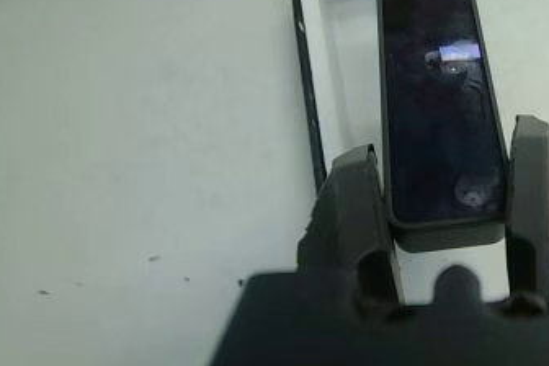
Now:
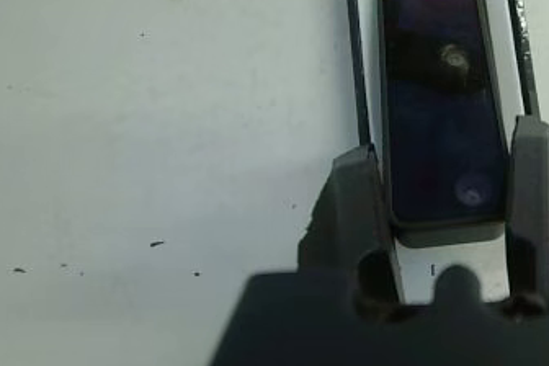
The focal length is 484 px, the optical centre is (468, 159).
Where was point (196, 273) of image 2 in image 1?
[185, 289]
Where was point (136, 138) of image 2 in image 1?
[135, 185]
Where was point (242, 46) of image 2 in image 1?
[220, 104]
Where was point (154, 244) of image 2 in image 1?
[149, 268]
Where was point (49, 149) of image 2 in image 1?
[65, 202]
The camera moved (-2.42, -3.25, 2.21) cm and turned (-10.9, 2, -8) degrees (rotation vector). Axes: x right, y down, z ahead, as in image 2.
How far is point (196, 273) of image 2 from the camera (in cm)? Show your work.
Match in image 1: (185, 289)
Lens distortion: small
With the camera's turn undone = (185, 289) rotated by (10.9, -2, 8) degrees = (160, 155)
Shift in y = 155 - 273 = -118 px
Pixels from centre = 155 - 159 = -4 px
Depth = (focal length × move down - pixels from centre × move ahead) / shift = (484 × (-3.25) - (-4) × 2.21) / (-118) = (-1573 - (-8.84)) / (-118) = -1564.16 / (-118) = 13.3 cm
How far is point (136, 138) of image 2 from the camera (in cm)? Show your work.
Match in image 1: (135, 185)
Lens distortion: small
With the camera's turn undone = (135, 185) rotated by (10.9, -2, 8) degrees = (110, 42)
Shift in y = 42 - 138 = -96 px
Pixels from centre = 42 - 159 = -117 px
Depth = (focal length × move down - pixels from centre × move ahead) / shift = (484 × (-3.25) - (-117) × 2.21) / (-96) = (-1573 - (-258.57)) / (-96) = -1314.43 / (-96) = 13.7 cm
